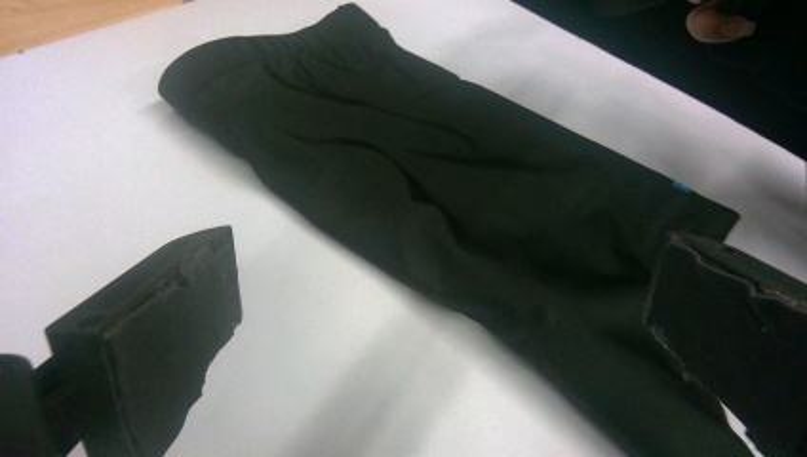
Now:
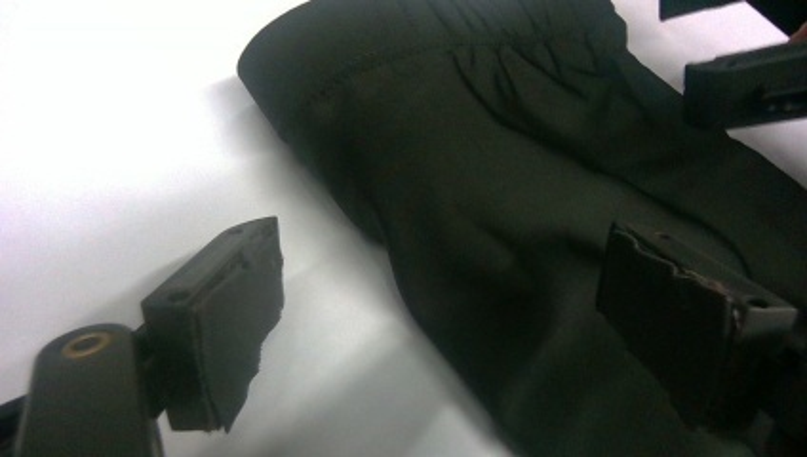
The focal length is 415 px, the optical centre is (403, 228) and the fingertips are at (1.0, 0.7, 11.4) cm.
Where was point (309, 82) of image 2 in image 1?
[193, 87]
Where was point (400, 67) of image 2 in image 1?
[235, 74]
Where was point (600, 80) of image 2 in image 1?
[374, 64]
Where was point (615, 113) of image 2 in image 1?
[386, 78]
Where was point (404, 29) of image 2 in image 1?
[235, 56]
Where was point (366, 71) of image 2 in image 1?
[218, 78]
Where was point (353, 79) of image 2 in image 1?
[213, 82]
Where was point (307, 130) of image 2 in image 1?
[197, 109]
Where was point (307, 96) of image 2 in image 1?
[193, 92]
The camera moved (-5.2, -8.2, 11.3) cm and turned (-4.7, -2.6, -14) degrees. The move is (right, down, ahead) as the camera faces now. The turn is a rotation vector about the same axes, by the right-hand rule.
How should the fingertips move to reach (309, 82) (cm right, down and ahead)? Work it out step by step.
Same point in image 1: (193, 87)
Lens distortion: small
Corrected for the turn = (193, 87) rotated by (4.7, 2.6, 14) degrees = (254, 6)
Shift in y = 6 - 82 = -76 px
Pixels from centre = 6 - 228 = -222 px
Depth = (focal length * move down - pixels from centre * move ahead) / shift = (415 * (-8.2) - (-222) * 11.3) / (-76) = (-3403 - (-2508.6)) / (-76) = -894.4 / (-76) = 11.8 cm
Right of the camera = (x - centre x) * depth / focal length = (309 - 403) * 11.8 / 415 = -2.7 cm
Down from the camera = (y - centre y) * depth / focal length = (82 - 228) * 11.8 / 415 = -4.2 cm
Offset = (right, down, depth) - fingertips = (-2.7, -4.2, 11.8) - (1.0, 0.7, 11.4) = (-3.7, -4.9, 0.4) cm
Between the fingers? no
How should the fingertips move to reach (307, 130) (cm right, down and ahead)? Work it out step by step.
Same point in image 1: (197, 109)
Lens distortion: small
Corrected for the turn = (197, 109) rotated by (4.7, 2.6, 14) degrees = (253, 29)
Shift in y = 29 - 130 = -101 px
Pixels from centre = 29 - 228 = -199 px
Depth = (focal length * move down - pixels from centre * move ahead) / shift = (415 * (-8.2) - (-199) * 11.3) / (-101) = (-3403 - (-2248.7)) / (-101) = -1154.3 / (-101) = 11.4 cm
Right of the camera = (x - centre x) * depth / focal length = (307 - 403) * 11.4 / 415 = -2.6 cm
Down from the camera = (y - centre y) * depth / focal length = (130 - 228) * 11.4 / 415 = -2.7 cm
Offset = (right, down, depth) - fingertips = (-2.6, -2.7, 11.4) - (1.0, 0.7, 11.4) = (-3.6, -3.4, 0.0) cm
Between the fingers? no
